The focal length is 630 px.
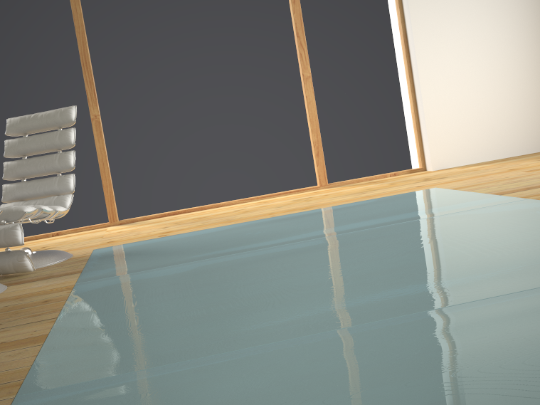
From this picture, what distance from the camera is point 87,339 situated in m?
2.06

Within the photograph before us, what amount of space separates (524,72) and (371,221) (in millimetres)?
3177

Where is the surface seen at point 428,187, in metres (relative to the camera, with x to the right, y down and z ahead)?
(1.14, -0.11, 4.63)

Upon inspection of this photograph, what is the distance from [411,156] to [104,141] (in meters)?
2.76

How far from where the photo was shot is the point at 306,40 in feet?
18.3

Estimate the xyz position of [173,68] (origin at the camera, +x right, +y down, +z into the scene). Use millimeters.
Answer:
(-830, -1156, 5370)

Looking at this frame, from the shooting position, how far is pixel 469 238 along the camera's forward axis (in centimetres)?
272

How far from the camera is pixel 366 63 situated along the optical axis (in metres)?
5.70

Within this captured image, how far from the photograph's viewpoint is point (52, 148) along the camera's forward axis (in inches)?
163

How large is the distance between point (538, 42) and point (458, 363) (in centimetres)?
516

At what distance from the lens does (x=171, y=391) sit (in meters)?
1.53

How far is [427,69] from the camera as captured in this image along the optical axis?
5660 millimetres

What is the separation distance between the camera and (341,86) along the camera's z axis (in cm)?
567

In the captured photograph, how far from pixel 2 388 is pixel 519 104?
5299mm

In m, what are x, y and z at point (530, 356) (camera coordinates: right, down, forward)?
(0.57, 0.34, 1.43)

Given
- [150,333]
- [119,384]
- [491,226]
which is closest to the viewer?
[119,384]

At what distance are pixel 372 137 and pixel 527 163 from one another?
131cm

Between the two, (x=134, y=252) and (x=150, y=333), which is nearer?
(x=150, y=333)

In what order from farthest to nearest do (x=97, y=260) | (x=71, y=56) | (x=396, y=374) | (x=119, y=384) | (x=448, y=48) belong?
1. (x=448, y=48)
2. (x=71, y=56)
3. (x=97, y=260)
4. (x=119, y=384)
5. (x=396, y=374)

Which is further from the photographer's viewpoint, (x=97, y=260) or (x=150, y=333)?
(x=97, y=260)

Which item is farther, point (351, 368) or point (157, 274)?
point (157, 274)

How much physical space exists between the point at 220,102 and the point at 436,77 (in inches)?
76.3

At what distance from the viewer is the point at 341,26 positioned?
18.5ft
